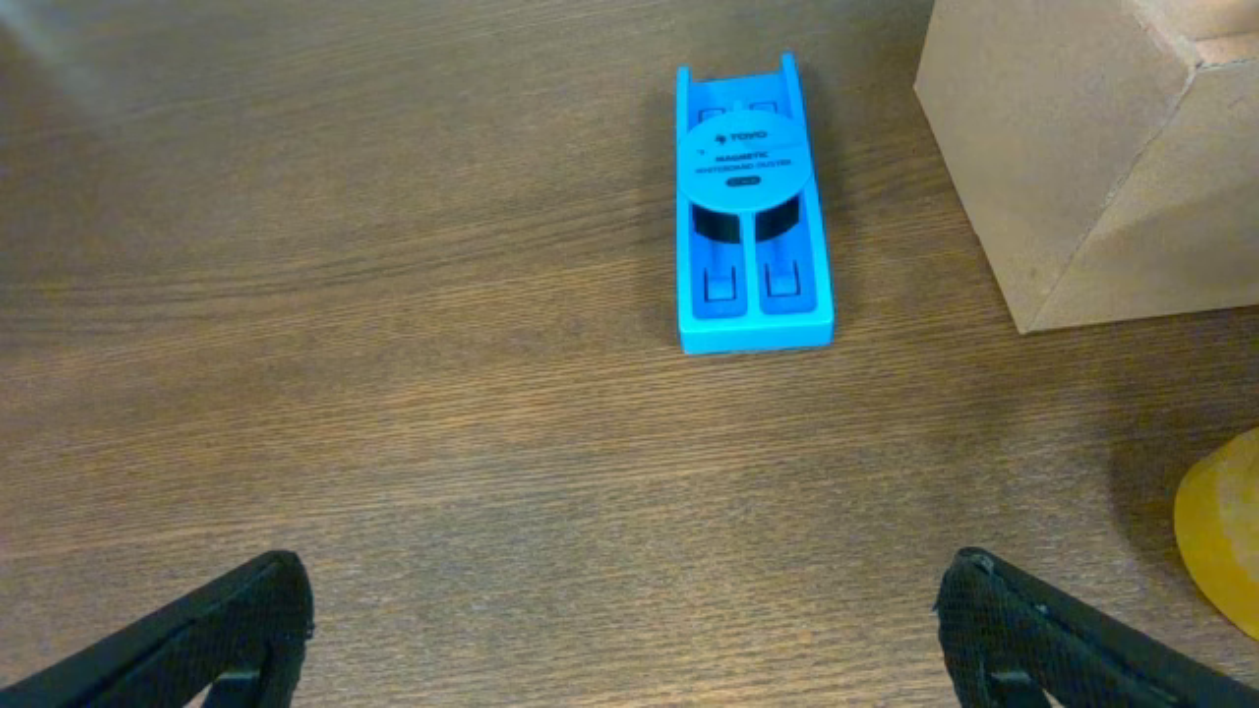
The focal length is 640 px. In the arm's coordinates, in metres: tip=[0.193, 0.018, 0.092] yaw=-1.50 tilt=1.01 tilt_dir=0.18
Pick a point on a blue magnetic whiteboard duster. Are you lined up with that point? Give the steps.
Blue magnetic whiteboard duster: at (754, 268)
Where the gripper would land if lowered vertically: (691, 658)
Error right in the picture ≈ 0.030 m
Error up in the picture ≈ 0.121 m
Picture right, in the arm's axes = (cos(yaw), sin(yaw)) = (cos(-1.50), sin(-1.50)) = (0.071, -0.997)
Picture up, in the arm's axes = (-sin(yaw), cos(yaw)) = (0.997, 0.071)
Move = error right × picture right + error up × picture up = 0.030 × (0.071, -0.997) + 0.121 × (0.997, 0.071) = (0.123, -0.021) m
Goal = tip + move = (0.193, 0.018) + (0.123, -0.021) = (0.316, -0.003) m
Distance to move = √(0.123² + (-0.021)²) = 0.125 m
Lined up (within 0.02 m)? 0.125 ≥ 0.02, so no
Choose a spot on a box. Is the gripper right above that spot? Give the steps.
Box: at (1090, 97)
Where the gripper would land if lowered vertically: (691, 658)
Error right in the picture ≈ 0.117 m
Error up in the picture ≈ 0.123 m
Picture right, in the arm's axes = (cos(yaw), sin(yaw)) = (cos(-1.50), sin(-1.50)) = (0.071, -0.997)
Picture up, in the arm's axes = (-sin(yaw), cos(yaw)) = (0.997, 0.071)
Move = error right × picture right + error up × picture up = 0.117 × (0.071, -0.997) + 0.123 × (0.997, 0.071) = (0.131, -0.108) m
Goal = tip + move = (0.193, 0.018) + (0.131, -0.108) = (0.324, -0.090) m
Distance to move = √(0.131² + (-0.108)²) = 0.170 m
Lined up (within 0.02 m)? 0.170 ≥ 0.02, so no
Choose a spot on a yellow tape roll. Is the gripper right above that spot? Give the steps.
Yellow tape roll: at (1216, 494)
Where the gripper would land if lowered vertically: (691, 658)
Error right in the picture ≈ 0.142 m
Error up in the picture ≈ 0.035 m
Picture right, in the arm's axes = (cos(yaw), sin(yaw)) = (cos(-1.50), sin(-1.50)) = (0.071, -0.997)
Picture up, in the arm's axes = (-sin(yaw), cos(yaw)) = (0.997, 0.071)
Move = error right × picture right + error up × picture up = 0.142 × (0.071, -0.997) + 0.035 × (0.997, 0.071) = (0.045, -0.139) m
Goal = tip + move = (0.193, 0.018) + (0.045, -0.139) = (0.238, -0.121) m
Distance to move = √(0.045² + (-0.139)²) = 0.146 m
Lined up (within 0.02 m)? 0.146 ≥ 0.02, so no
